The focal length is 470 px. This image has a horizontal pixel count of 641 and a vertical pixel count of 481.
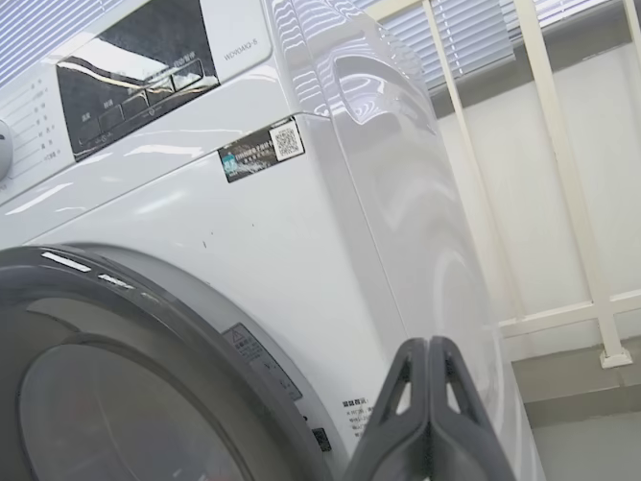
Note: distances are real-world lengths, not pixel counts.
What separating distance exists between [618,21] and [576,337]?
792mm

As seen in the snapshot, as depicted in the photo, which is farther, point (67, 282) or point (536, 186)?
point (536, 186)

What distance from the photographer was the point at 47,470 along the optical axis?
0.555 meters

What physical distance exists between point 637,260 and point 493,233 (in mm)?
376

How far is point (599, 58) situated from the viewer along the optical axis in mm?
1075

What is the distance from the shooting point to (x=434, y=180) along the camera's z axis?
0.589 metres

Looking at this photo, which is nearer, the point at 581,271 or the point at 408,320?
the point at 408,320

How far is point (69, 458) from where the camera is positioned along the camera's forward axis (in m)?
0.572

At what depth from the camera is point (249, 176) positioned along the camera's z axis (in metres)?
0.347

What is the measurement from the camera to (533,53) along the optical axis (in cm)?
106.6

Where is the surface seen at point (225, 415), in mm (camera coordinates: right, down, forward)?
(-71, 130, 355)

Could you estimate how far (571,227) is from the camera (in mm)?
1152

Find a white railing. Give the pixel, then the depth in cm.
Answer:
[570, 176], 108.7 cm

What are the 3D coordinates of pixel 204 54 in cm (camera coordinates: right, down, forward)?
(-7.3, -12.0, 34.9)

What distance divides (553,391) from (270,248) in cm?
101.8

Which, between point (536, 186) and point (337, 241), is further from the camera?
point (536, 186)

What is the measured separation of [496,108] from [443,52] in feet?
0.630

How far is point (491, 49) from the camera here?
117.8 cm
